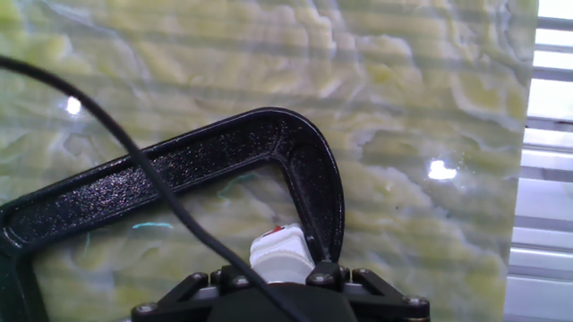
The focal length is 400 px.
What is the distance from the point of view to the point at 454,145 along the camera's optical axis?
319 millimetres

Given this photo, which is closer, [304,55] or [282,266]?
[282,266]

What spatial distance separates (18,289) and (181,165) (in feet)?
0.514

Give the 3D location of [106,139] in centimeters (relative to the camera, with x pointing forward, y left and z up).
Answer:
(32.6, 14.6, 1.4)

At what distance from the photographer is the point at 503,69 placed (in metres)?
0.318

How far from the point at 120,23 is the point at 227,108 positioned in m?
0.110

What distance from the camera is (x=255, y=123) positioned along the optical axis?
31.0cm

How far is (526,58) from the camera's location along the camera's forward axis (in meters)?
0.317

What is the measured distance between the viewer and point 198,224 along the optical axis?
0.323 meters

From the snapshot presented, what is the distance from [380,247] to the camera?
321 millimetres

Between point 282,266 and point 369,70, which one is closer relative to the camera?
point 282,266

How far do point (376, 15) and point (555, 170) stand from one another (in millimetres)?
186

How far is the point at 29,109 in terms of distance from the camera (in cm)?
32.8

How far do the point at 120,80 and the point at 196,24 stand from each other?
0.075 meters

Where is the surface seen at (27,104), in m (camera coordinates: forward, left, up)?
(0.328, 0.211, 0.043)

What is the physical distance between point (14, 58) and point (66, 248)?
0.159m

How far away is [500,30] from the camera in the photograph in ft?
1.043

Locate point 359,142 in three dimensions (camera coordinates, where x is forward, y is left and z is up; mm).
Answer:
(321, -56, 12)

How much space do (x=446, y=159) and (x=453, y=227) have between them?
54 millimetres

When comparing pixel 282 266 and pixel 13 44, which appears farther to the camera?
pixel 13 44

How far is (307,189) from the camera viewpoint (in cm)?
30.8
